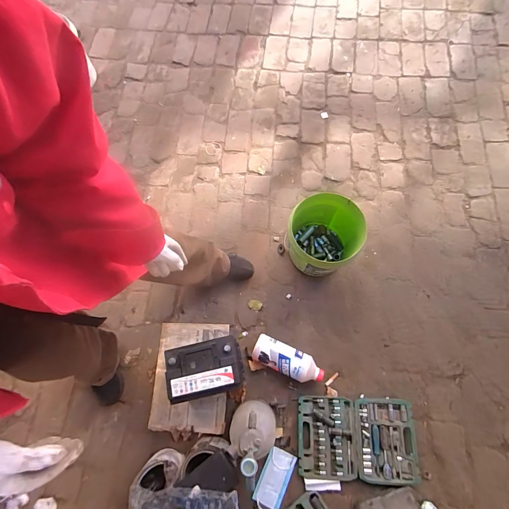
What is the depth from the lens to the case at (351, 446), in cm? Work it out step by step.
Edge pixels: (297, 440), (416, 440)
Real span parallel to the image plane ≈ 39.4 cm
Apparent span = 416 − 297 = 119 px
Focal length ≈ 300 px
Depth = focal length × real span ÷ apparent span = 300 × 39.4 ÷ 119 = 99.3 cm
